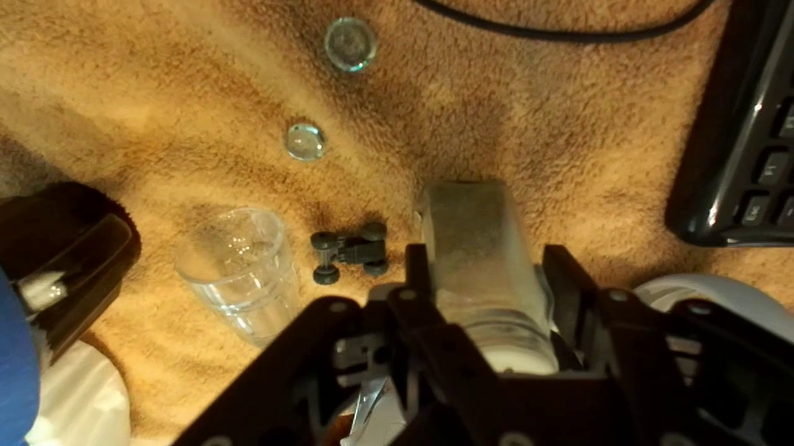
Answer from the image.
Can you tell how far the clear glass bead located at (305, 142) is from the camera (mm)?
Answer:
Estimated at 212 mm.
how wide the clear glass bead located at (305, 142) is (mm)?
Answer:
About 19 mm across.
